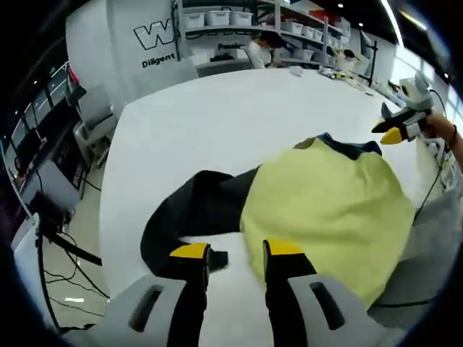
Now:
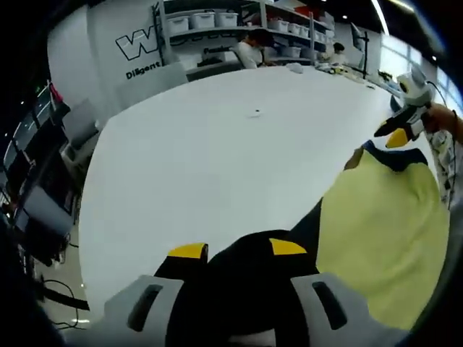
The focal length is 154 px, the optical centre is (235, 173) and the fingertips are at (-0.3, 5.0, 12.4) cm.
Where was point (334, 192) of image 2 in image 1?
[276, 163]
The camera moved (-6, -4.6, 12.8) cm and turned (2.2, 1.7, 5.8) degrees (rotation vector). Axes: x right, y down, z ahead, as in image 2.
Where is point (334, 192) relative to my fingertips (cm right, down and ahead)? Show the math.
Same point in image 1: (276, 163)
Lens distortion: too large to triangulate
Depth by eye ≈ 17.5 cm
Right of the camera ≈ 13.4 cm
Down from the camera ≈ 2.6 cm
From the fingertips = (right, down, depth) - fingertips = (13.4, 2.6, 17.5) - (-0.3, 5.0, 12.4) = (13.7, -2.4, 5.1) cm
Is that point where the fingertips would close? no
